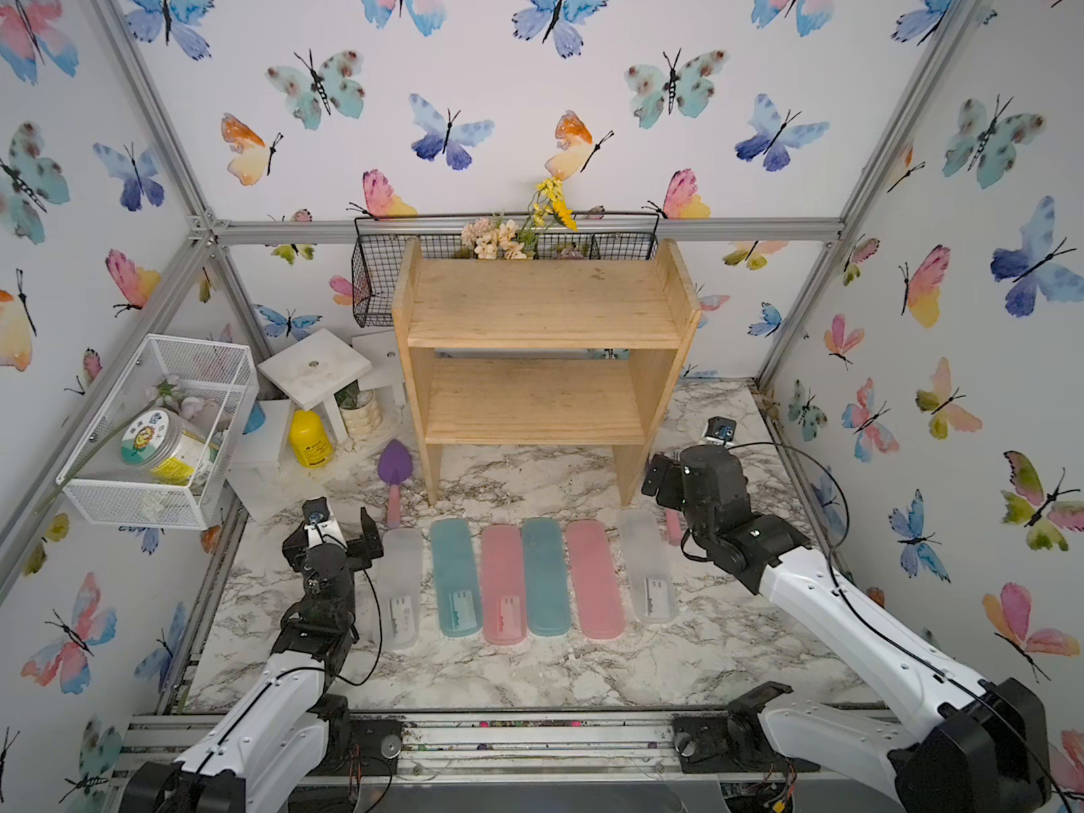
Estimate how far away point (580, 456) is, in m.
1.100
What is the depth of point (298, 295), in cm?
108.5
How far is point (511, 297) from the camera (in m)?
0.759
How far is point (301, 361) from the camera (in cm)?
95.3
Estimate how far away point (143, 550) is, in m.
0.823
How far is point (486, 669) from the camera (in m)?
0.830
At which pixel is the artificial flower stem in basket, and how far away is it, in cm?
(185, 406), 76.8 cm
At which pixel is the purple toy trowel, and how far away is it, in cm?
(395, 465), 108.8 cm
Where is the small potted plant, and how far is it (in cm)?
(360, 409), 106.7 cm
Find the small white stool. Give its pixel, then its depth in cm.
(312, 371), 94.2 cm
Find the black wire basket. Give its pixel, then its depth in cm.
(373, 263), 98.6 cm
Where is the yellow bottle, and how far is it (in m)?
(309, 440), 0.994 m
